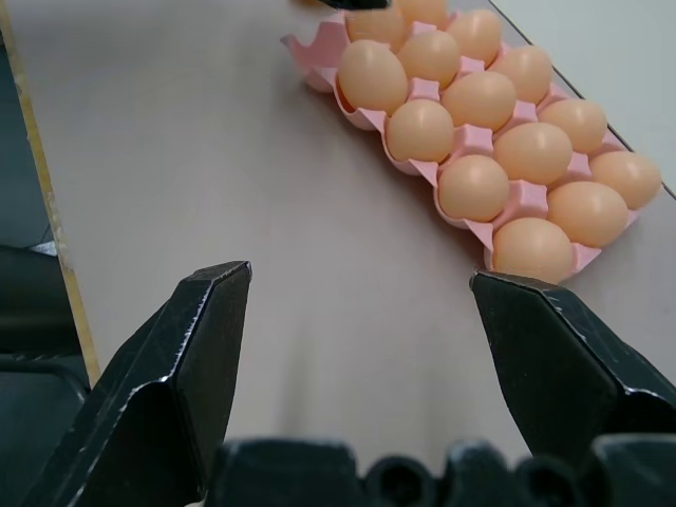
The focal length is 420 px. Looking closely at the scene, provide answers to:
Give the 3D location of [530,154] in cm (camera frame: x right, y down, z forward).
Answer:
(11.1, -5.4, 23.1)

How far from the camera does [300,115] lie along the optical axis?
276 mm

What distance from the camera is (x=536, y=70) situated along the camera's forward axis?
26.4 centimetres

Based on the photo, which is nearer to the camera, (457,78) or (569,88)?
(457,78)

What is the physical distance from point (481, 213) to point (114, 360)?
19.5 centimetres

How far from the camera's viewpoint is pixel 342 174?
0.845 ft

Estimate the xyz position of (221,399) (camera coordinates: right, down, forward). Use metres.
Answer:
(-0.020, 0.027, 0.075)

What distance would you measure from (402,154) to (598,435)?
19.0 centimetres

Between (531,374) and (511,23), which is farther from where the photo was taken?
(511,23)

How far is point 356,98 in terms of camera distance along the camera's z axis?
0.802ft

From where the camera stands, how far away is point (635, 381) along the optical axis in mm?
58

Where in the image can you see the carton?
[318,58]

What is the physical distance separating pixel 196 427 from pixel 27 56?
317 millimetres

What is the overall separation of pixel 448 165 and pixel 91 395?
220 mm

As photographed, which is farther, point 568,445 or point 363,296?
point 363,296

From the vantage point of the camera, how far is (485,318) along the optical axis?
100 millimetres

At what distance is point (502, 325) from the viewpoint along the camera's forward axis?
0.089 meters

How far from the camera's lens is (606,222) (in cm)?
21.9
